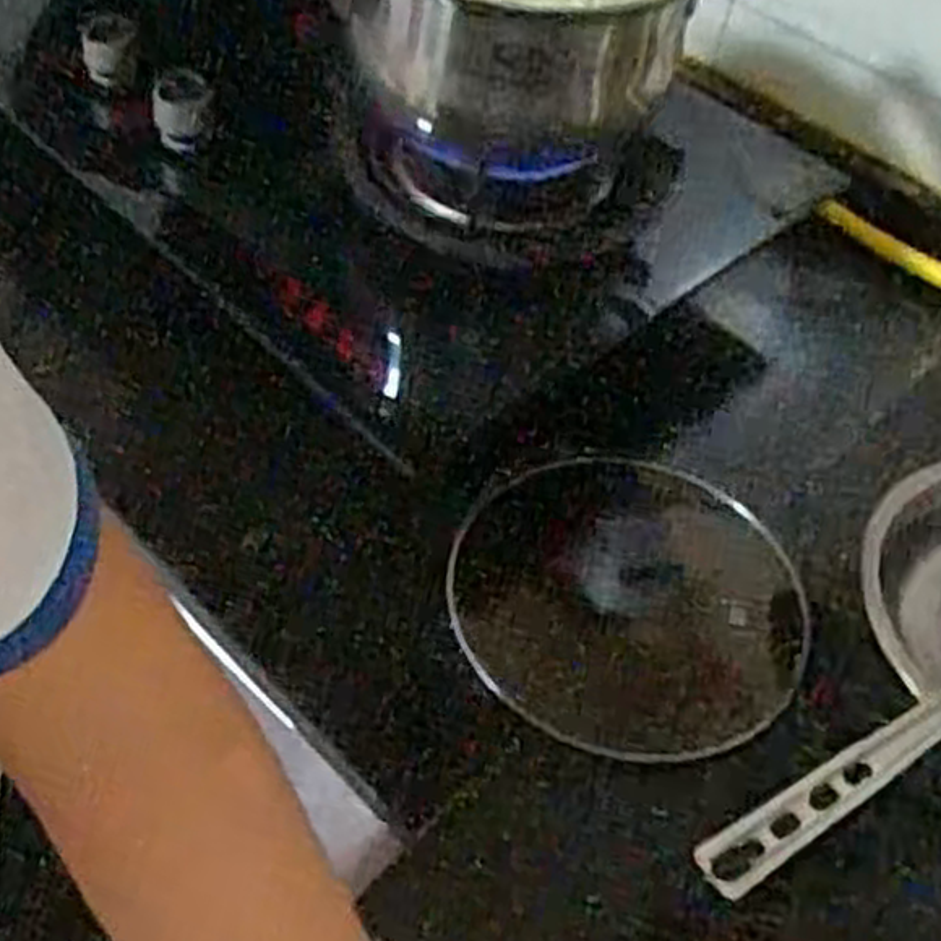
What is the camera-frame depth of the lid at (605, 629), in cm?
71.2
